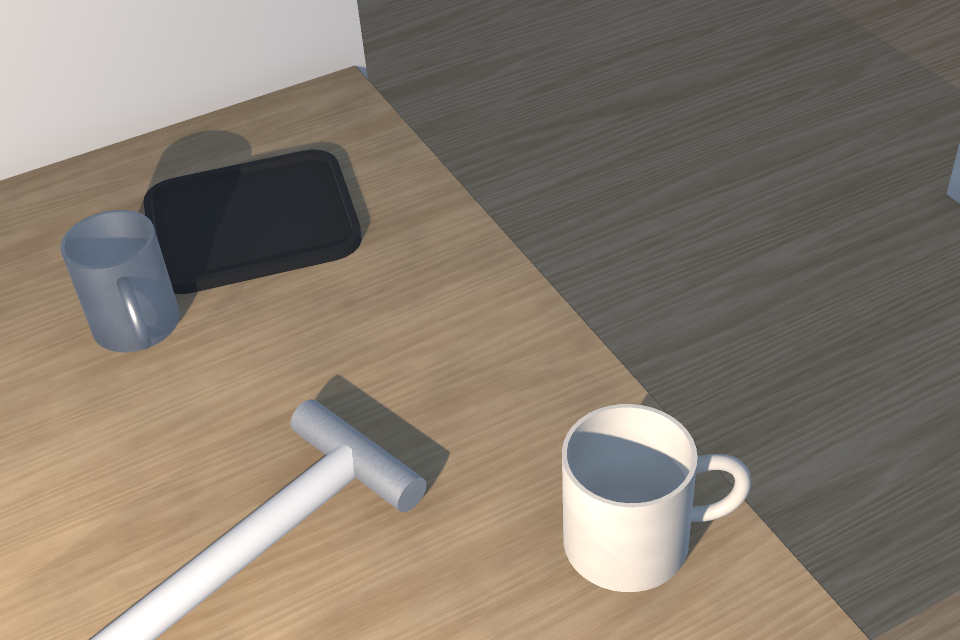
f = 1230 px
Taking depth into account, the spot at x=570, y=202 and the hammer near x=275, y=519 are 65.7 inches apart.
Seen from the camera, of the hammer near x=275, y=519 and the tray near x=253, y=220 the further one is the tray.
The z-distance from the camera to the mug near x=122, y=284 is 35.3 inches.
Of the spot at x=261, y=280 and the spot at x=576, y=429, the one sitting further away is the spot at x=261, y=280.
In camera coordinates, the spot at x=754, y=525 has a depth of 31.6 inches.
Measured from the camera, the closer of the spot at x=186, y=218 and the spot at x=593, y=398 is the spot at x=593, y=398.
The photo places the spot at x=871, y=631 at a depth of 66.0 inches.
Between the tray near x=253, y=220 and the mug near x=122, y=284, the distance is 7.4 inches.
